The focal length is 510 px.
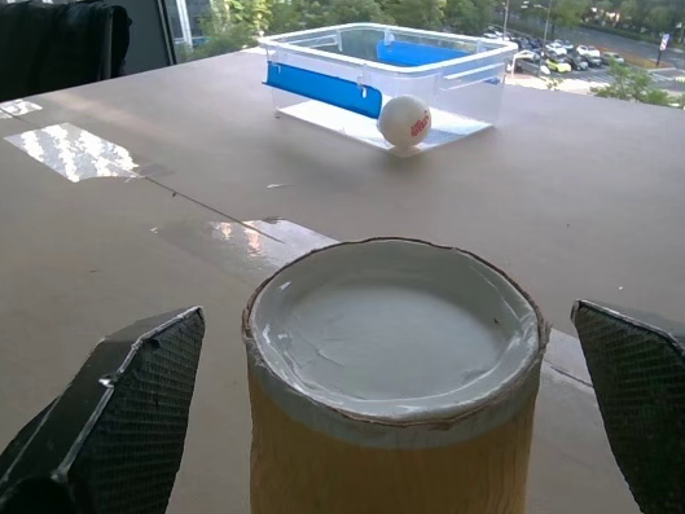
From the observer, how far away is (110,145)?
0.456 meters

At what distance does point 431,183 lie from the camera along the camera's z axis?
0.353 metres

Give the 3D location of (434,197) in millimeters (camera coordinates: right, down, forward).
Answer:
(59, -38, 332)

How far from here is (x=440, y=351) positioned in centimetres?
8.5

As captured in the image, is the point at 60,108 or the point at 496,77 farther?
the point at 60,108

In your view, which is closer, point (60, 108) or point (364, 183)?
point (364, 183)

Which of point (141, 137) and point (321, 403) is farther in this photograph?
point (141, 137)

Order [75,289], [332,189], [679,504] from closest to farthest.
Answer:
[679,504] → [75,289] → [332,189]

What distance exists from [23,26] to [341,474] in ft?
3.575

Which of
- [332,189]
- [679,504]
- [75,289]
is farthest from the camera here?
[332,189]

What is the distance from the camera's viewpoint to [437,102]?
377 millimetres

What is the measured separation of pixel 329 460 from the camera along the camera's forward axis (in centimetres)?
7.8

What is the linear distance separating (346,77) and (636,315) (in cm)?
34.2

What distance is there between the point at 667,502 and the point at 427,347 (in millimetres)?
40

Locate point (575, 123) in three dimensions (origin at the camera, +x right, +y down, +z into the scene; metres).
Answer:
(0.204, -0.117, 0.452)

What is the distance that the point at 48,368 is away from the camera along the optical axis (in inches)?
8.22

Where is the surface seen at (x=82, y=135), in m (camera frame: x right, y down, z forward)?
(-0.249, -0.116, 0.488)

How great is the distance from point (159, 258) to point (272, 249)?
6.2 centimetres

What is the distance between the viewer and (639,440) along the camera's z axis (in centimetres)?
7.9

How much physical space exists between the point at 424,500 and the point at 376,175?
30.7 centimetres

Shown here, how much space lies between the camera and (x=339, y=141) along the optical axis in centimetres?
43.3

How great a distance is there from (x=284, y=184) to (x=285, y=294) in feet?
0.885

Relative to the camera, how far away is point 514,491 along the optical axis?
89 mm
